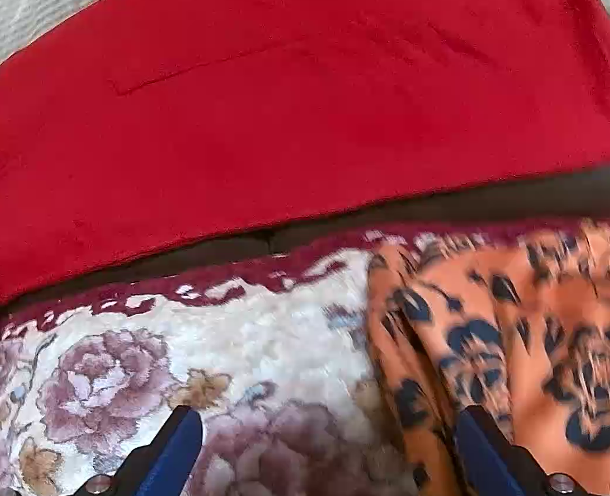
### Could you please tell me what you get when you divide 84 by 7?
Dividing 84 by 7 gives 12.

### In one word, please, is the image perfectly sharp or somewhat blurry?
Blurry

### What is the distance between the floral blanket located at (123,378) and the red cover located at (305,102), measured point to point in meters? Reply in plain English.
About 0.353 m.

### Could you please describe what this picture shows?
A gripper's two dark blue fingertips reach in over a cream fabric with purplish flowers and an orange cloth with dark flowers, with a plain red cloth beyond them.

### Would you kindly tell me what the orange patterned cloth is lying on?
It is lying on the cream fabric with purplish flowers.

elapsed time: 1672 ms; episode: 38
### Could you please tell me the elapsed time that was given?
1672 ms

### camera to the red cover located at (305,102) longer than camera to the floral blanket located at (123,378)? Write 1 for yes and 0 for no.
1

